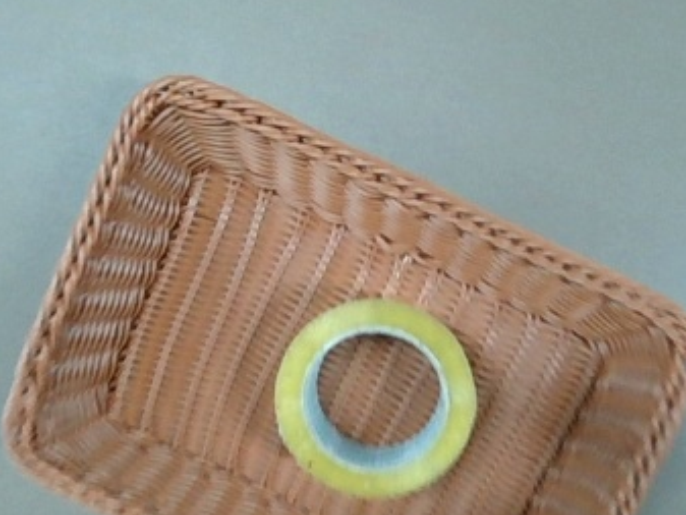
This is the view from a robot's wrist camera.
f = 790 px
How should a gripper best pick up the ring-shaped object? It should grasp the ring across its wall, with one finger inside the central hole and the other outside.
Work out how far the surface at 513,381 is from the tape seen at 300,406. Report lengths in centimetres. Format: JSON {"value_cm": 13.5}
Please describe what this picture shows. The picture shows a roll of yellowish tape lying inside a brown woven basket on a plain grey-green surface.
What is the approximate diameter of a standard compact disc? About 12 centimetres.
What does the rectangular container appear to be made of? It appears to be made of woven wicker or a wicker-like plastic.
